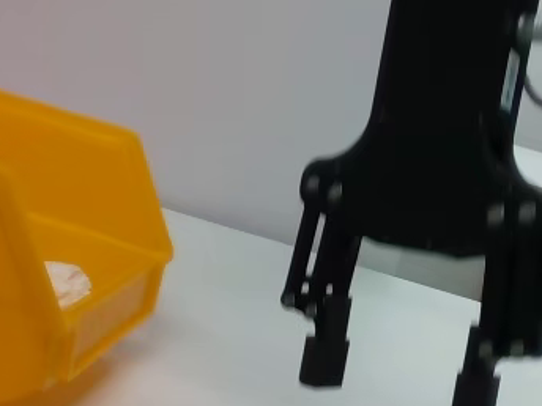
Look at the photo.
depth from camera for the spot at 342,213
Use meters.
Close to 0.346 m.
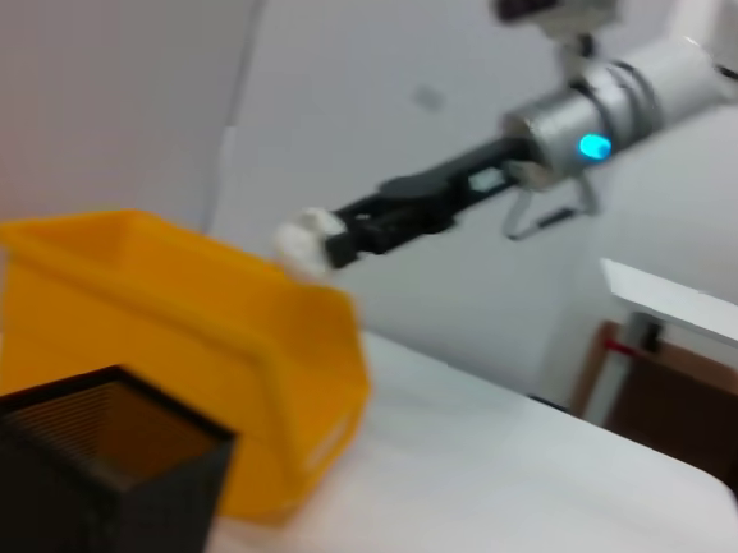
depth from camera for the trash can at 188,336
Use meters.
Close to 0.427 m.
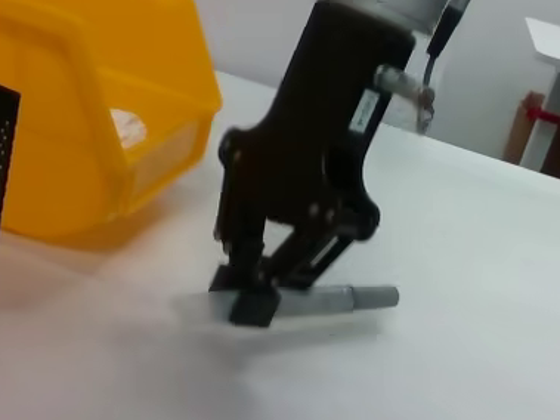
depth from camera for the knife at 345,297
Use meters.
Close to 0.433 m.
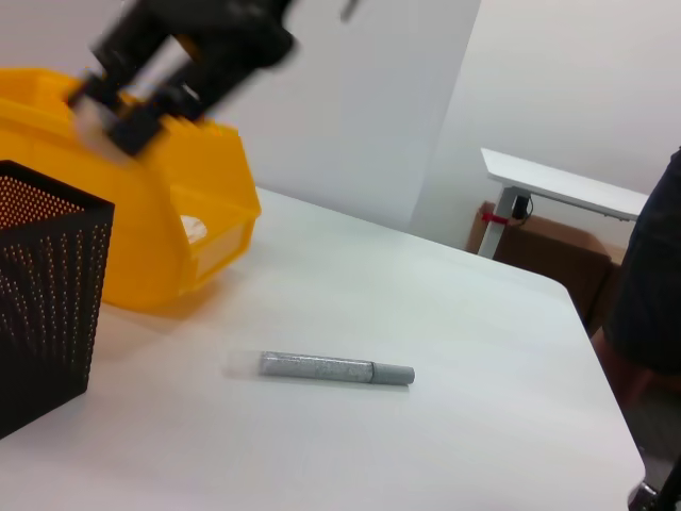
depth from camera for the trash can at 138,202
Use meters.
Close to 0.410 m.
